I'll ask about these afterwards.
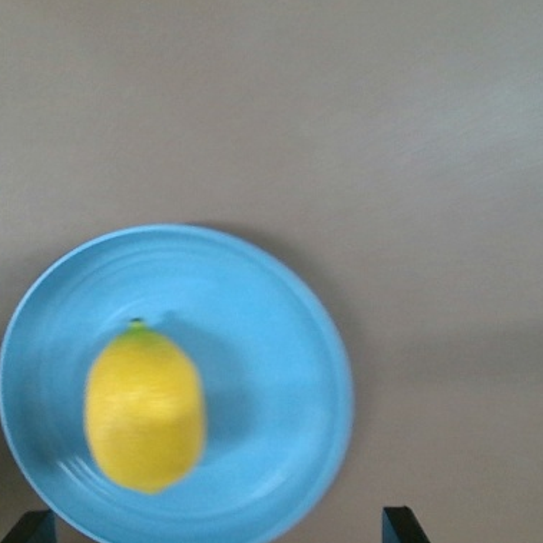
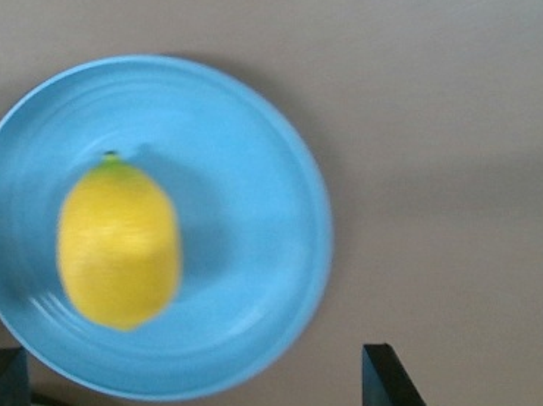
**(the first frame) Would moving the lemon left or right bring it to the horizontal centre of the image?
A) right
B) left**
A

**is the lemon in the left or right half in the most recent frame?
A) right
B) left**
B

